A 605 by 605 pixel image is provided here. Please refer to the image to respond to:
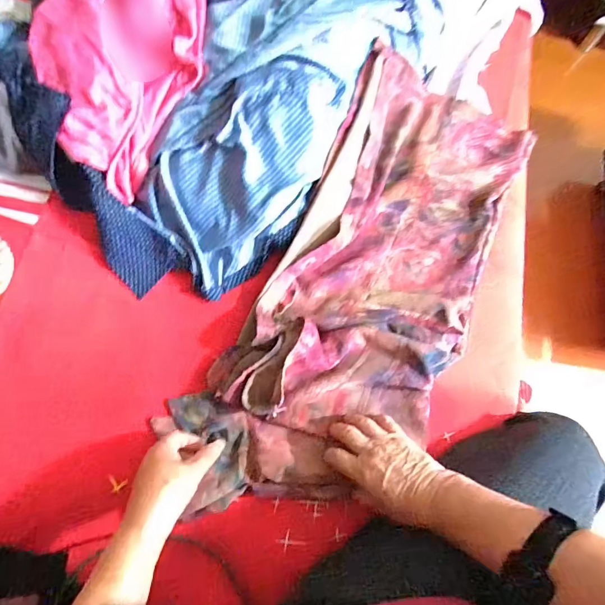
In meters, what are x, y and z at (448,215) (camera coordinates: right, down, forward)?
(0.220, -0.131, 0.606)

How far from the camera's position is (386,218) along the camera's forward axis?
59.2 cm

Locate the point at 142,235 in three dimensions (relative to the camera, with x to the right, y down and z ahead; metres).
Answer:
(-0.219, -0.092, 0.554)

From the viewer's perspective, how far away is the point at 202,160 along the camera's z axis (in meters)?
0.554

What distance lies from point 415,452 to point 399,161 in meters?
0.405

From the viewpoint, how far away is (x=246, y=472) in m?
0.499

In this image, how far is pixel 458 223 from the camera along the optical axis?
604mm

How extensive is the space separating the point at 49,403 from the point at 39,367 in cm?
5.0

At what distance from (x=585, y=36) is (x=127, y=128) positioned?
1.517 meters

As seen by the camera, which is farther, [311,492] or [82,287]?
[82,287]

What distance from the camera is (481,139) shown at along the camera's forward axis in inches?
24.79

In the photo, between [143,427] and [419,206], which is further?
[419,206]

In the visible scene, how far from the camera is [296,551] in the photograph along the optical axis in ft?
1.599

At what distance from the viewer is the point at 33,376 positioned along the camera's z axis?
53.7cm

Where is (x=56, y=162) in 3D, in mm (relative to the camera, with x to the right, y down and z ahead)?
(-331, -189, 543)

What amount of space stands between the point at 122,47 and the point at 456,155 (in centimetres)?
49.4

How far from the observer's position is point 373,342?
52.5 centimetres

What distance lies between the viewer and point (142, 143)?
0.559 meters

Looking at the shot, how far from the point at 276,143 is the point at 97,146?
0.783 ft

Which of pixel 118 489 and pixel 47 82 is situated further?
pixel 47 82

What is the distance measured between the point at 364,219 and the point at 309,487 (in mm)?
369
